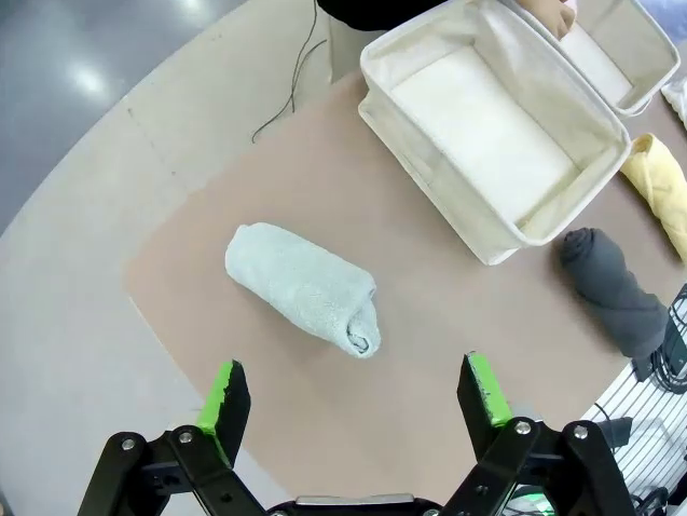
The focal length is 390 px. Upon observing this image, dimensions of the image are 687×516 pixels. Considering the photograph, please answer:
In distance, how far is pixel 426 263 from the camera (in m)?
0.505

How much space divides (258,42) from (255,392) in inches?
59.35

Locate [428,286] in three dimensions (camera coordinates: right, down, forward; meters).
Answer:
(0.111, 0.037, 0.502)

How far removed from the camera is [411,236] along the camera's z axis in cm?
50.9

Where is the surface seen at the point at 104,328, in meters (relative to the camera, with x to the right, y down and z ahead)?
(-0.953, 0.279, 1.337)

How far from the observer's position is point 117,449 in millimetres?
91

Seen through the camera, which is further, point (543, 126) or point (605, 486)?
point (543, 126)

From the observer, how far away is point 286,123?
0.523 m

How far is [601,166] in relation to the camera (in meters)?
0.419

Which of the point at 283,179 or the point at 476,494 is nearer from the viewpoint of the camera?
the point at 476,494

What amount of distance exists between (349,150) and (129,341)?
1.257 m

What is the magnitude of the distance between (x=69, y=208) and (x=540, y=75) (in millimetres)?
1730

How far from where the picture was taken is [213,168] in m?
1.410

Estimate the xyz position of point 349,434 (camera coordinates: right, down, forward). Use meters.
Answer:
(0.008, 0.231, 0.477)

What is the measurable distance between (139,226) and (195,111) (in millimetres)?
511

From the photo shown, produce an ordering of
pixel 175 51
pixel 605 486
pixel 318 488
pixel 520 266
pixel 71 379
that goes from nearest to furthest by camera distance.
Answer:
pixel 605 486
pixel 318 488
pixel 520 266
pixel 71 379
pixel 175 51

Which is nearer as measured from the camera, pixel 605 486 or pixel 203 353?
pixel 605 486

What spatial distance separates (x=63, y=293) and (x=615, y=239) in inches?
71.96

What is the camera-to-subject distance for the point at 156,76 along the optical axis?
1.459 m

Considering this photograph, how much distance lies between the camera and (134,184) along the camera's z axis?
1.400 meters

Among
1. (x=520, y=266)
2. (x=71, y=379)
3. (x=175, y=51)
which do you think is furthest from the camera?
(x=175, y=51)

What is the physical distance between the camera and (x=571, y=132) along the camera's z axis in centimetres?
45.7

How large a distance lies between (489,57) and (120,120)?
1.542 metres
